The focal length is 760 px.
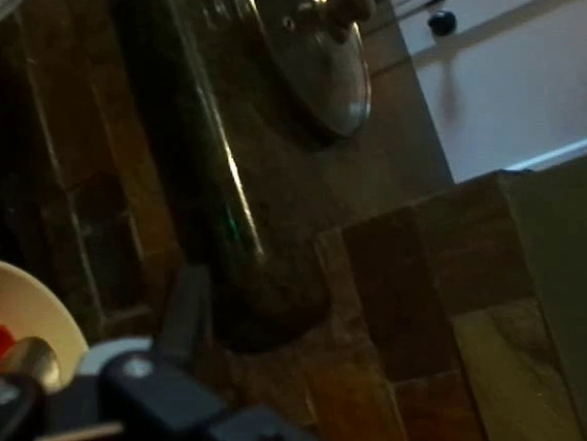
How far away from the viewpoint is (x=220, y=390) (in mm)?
484

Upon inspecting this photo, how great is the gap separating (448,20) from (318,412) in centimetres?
178.1

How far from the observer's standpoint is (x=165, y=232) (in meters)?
0.50

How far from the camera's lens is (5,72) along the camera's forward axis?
55.3 centimetres

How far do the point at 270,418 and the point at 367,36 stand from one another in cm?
65.1

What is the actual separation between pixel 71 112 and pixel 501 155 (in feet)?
5.51

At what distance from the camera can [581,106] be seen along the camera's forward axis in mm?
1956

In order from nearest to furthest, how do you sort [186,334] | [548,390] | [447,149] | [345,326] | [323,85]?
1. [186,334]
2. [548,390]
3. [345,326]
4. [323,85]
5. [447,149]

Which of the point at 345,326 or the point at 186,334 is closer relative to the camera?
the point at 186,334

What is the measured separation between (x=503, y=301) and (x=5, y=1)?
28.9cm

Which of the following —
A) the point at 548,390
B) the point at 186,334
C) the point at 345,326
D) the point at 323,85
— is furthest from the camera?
the point at 323,85

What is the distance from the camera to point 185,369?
12.2 cm

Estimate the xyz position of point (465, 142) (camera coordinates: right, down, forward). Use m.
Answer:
(0.470, -0.215, 2.084)

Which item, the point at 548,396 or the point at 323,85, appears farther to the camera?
the point at 323,85

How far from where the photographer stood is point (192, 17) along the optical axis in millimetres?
432

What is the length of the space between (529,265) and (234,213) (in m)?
0.16

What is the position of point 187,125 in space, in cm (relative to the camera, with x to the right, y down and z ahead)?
(-6.1, -5.4, 42.8)

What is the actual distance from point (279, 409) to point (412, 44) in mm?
1777

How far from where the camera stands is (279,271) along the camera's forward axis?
416 mm

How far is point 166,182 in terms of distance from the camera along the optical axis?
50.1cm

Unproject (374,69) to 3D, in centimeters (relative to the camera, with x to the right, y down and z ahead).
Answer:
(7.5, -13.9, 69.8)

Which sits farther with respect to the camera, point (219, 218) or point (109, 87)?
point (109, 87)

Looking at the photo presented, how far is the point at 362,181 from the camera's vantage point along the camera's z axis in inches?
22.33
